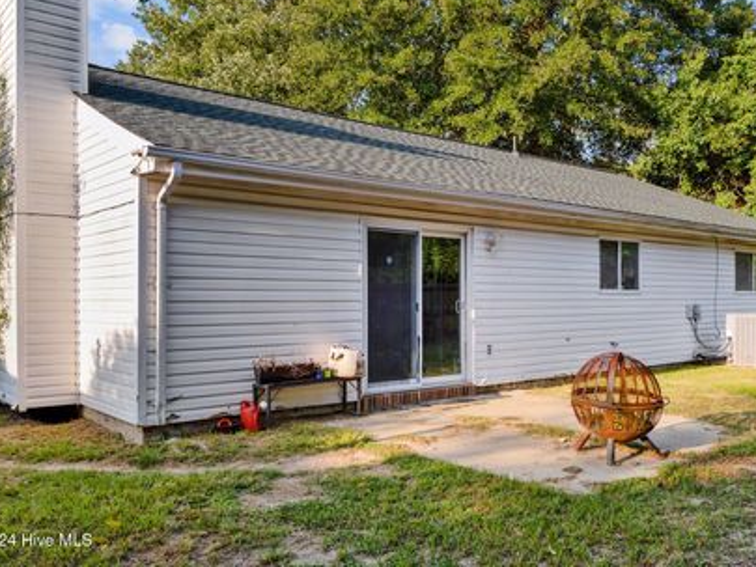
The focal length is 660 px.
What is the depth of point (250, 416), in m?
6.121
